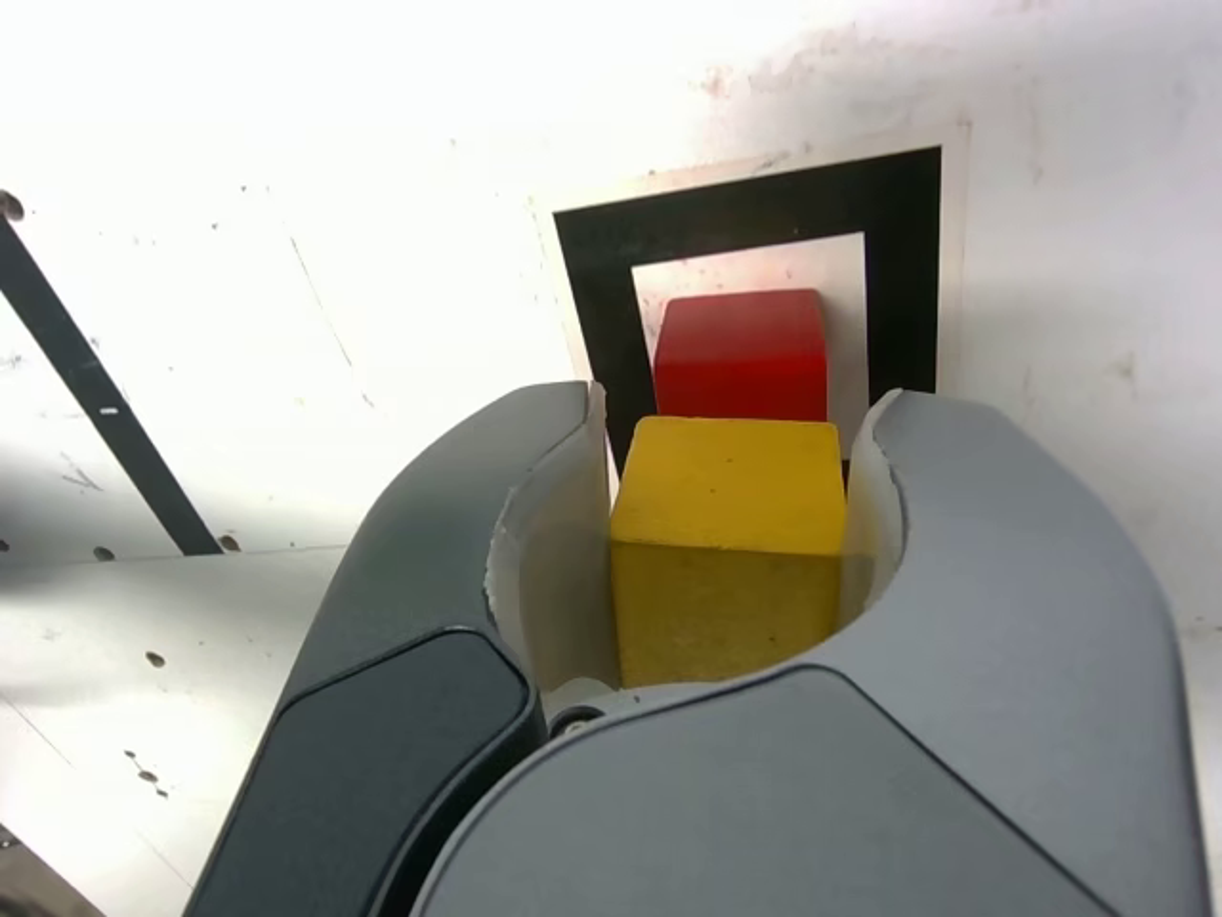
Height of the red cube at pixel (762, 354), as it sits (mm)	41
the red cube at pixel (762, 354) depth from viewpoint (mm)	175
